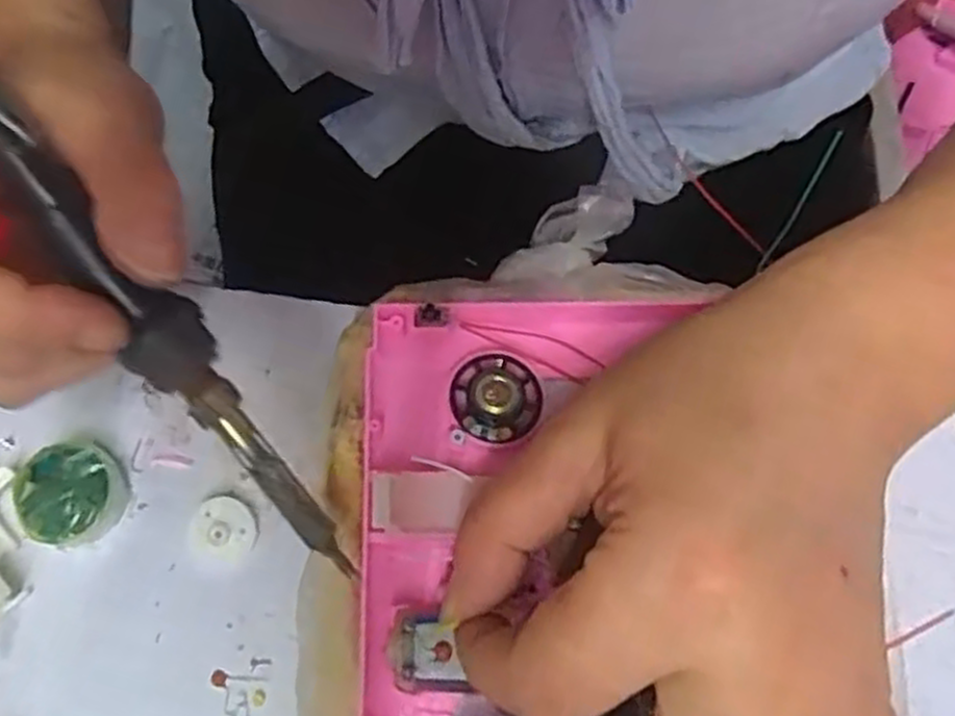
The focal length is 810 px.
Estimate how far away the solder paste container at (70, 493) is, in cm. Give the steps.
Edges: (11, 493), (130, 493)
True size ≈ 4.0 cm
Size in pixels = 130 − 11 = 119 px
Depth = focal length × true size / size in pixels = 810 × 4.0 / 119 = 27.2 cm
